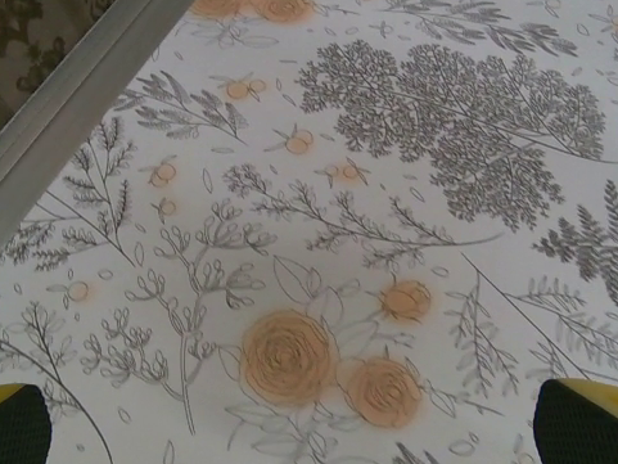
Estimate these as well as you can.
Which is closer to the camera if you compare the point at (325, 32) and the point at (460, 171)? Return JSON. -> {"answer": "point at (460, 171)"}
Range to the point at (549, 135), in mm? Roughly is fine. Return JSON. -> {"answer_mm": 255}
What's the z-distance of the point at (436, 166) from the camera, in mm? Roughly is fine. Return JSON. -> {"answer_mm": 248}
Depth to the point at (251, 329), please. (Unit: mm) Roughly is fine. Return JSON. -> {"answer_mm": 213}
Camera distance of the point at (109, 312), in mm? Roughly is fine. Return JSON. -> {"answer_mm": 216}
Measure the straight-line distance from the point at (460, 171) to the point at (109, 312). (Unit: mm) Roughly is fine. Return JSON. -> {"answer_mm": 176}
